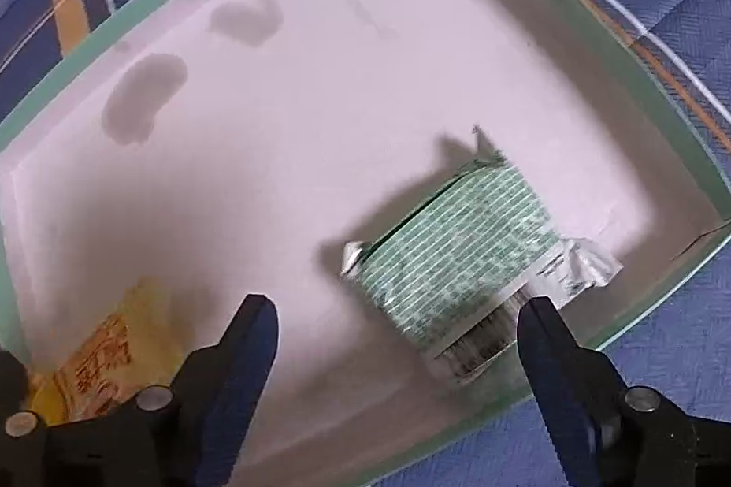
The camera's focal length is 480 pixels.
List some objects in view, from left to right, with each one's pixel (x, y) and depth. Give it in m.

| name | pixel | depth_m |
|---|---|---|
| yellow snack packet | [131, 350] | 0.150 |
| green patterned packet | [454, 276] | 0.141 |

